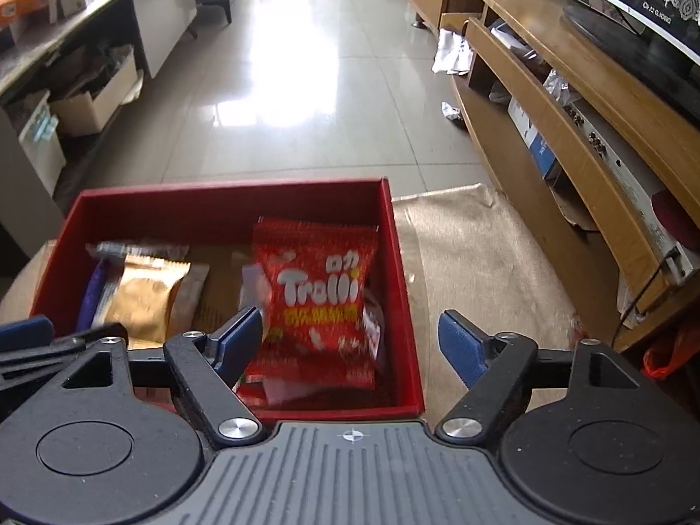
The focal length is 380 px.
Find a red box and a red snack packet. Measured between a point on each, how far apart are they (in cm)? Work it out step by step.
Red box: at (208, 214), depth ≈ 30.3 cm
Red snack packet: at (315, 267), depth ≈ 23.1 cm
Offset across the image ≈ 10.6 cm
Depth offset = 30.3 - 23.1 = 7.2 cm
Straight-line distance = √(offset across the image² + depth offset²) = √(10.6² + 7.2²) = 12.8 cm
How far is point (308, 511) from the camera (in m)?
0.039
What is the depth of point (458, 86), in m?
0.845
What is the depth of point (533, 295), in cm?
30.7
